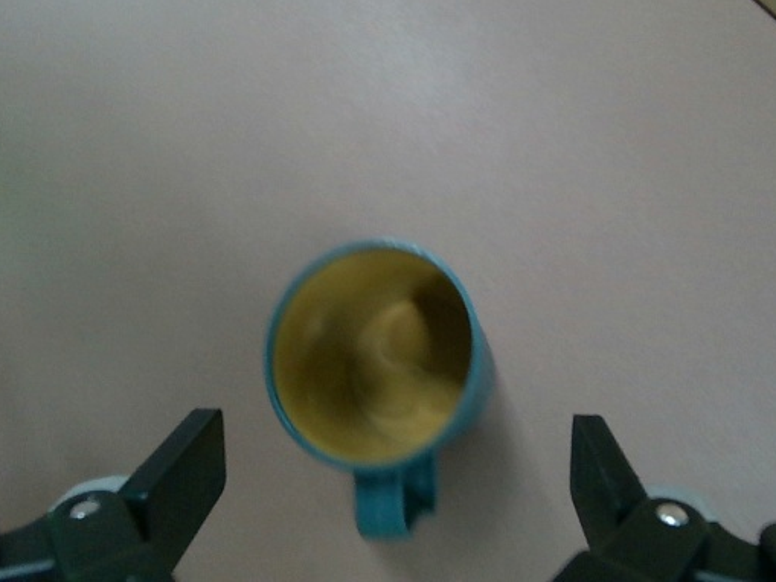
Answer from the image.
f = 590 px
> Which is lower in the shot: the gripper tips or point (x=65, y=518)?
Point (x=65, y=518).
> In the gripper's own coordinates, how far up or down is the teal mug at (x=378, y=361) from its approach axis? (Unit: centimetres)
Down 2.2 cm.
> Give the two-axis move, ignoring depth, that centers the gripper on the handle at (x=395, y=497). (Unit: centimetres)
Left 0.4 cm, then down 4.1 cm.
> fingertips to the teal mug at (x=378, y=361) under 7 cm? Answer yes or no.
No.
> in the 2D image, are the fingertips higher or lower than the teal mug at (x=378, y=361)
Lower.
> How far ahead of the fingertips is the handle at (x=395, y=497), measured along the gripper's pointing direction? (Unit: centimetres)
4.4 cm.
